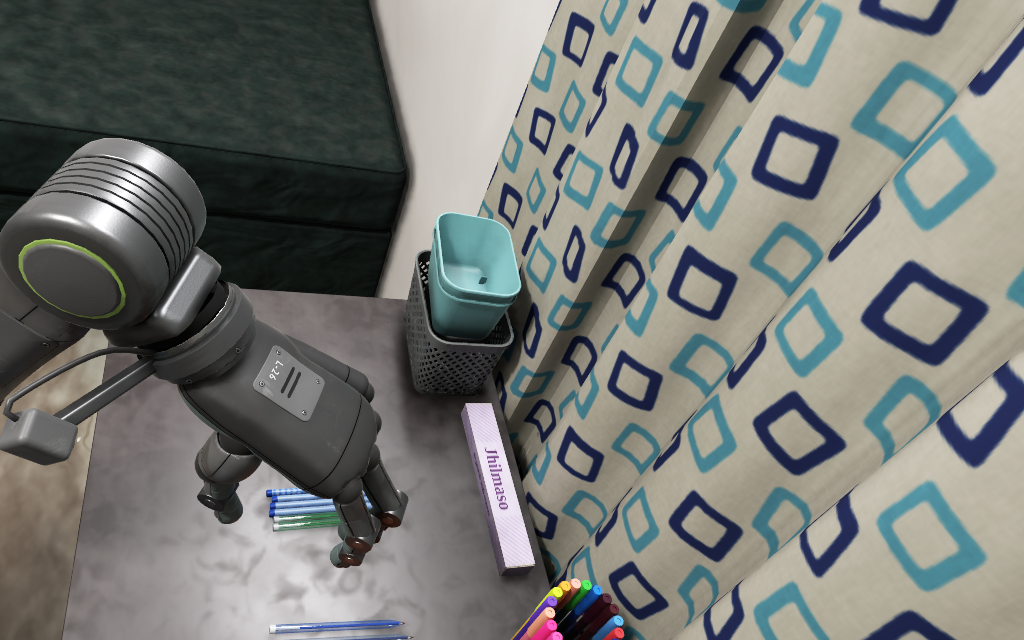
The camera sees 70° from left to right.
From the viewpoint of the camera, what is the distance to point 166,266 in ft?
1.184

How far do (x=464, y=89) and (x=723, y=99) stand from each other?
0.753 meters

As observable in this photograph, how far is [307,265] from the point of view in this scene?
67.35 inches

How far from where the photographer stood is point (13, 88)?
134.8 centimetres

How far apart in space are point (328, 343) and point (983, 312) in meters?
0.690

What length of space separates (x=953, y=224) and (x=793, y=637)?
0.267 metres

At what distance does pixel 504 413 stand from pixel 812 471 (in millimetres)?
474

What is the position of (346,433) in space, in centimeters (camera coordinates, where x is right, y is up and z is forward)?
(-10.1, -6.9, 45.0)

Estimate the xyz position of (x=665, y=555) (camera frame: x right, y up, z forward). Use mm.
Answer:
(129, -198, 619)

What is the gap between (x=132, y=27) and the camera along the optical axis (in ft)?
5.276

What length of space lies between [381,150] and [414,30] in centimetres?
29.5

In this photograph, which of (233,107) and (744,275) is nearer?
(744,275)

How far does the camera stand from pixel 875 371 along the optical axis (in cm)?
44.6

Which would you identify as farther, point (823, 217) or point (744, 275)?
point (744, 275)

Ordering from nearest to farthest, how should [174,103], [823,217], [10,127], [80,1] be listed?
[823,217] < [10,127] < [174,103] < [80,1]

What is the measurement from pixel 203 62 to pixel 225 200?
1.111 ft

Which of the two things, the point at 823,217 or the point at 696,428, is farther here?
the point at 696,428

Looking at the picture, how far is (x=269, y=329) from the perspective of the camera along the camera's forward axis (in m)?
0.445

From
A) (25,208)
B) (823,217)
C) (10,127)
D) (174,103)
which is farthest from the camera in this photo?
(174,103)

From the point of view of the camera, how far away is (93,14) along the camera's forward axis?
62.72 inches

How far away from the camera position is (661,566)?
627mm

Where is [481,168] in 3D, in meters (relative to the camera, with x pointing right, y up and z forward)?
(-0.050, 0.248, 1.205)

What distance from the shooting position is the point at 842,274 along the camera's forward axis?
45.4 cm
